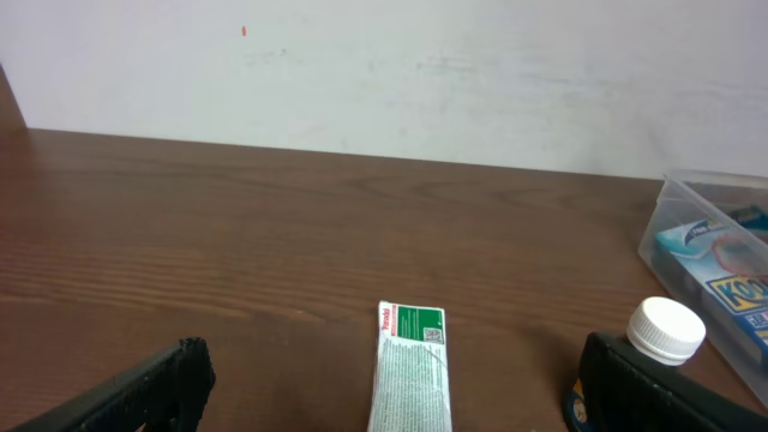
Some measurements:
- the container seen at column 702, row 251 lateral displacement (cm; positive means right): 28.4
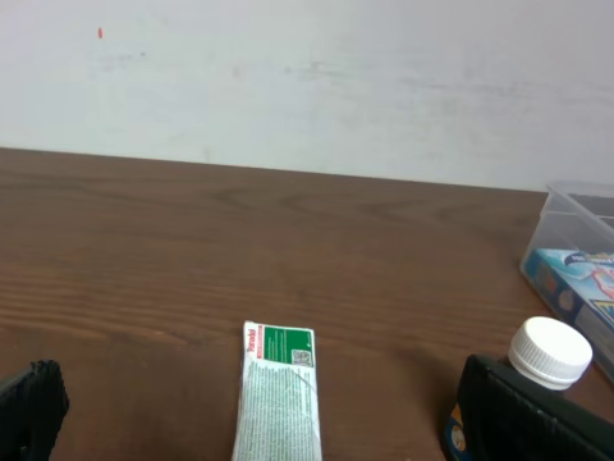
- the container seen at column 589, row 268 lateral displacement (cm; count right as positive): 29.1
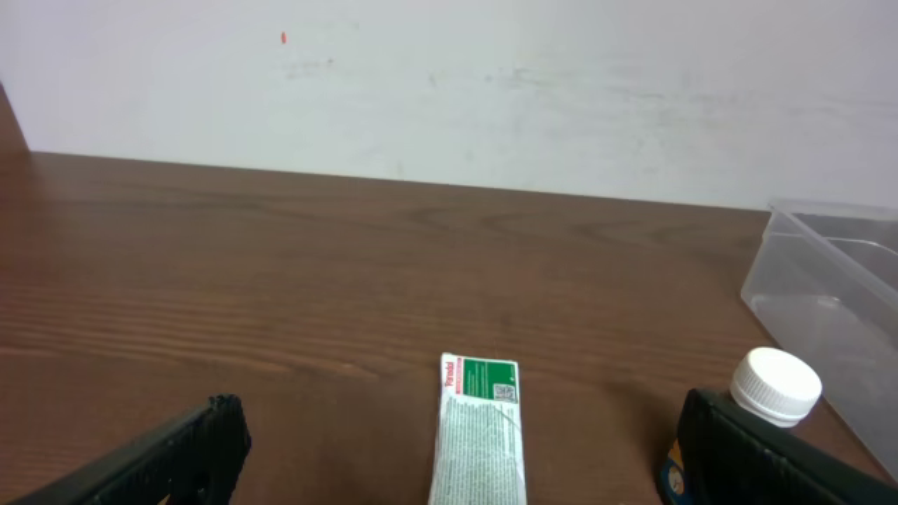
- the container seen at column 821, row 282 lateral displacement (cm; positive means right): 28.1
